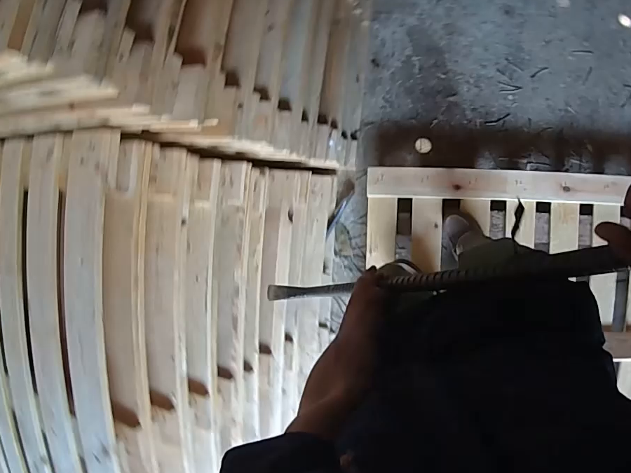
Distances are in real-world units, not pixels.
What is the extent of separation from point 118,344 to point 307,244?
805 millimetres

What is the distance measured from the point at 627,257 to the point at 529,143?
1209 millimetres

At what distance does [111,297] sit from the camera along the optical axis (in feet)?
2.322

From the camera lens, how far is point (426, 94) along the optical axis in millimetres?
1448

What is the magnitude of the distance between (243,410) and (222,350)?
202 millimetres

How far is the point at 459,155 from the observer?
1.395 m

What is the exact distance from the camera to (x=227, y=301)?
3.462 ft

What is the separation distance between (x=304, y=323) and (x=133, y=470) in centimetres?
80.3

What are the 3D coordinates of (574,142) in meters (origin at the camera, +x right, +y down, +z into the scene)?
(0.883, -0.329, 1.267)

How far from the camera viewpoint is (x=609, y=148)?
122.7 centimetres

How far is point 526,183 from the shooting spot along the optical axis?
4.046 feet

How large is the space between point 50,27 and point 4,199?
0.590m

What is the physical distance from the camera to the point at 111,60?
493 millimetres

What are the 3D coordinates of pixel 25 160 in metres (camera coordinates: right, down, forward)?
(-0.625, -0.151, 0.754)

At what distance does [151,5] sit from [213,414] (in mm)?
895

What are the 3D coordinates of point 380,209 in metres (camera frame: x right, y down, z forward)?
(0.212, -0.088, 1.413)

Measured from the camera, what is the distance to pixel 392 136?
4.852 feet

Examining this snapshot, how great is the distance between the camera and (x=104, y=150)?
2.129 feet
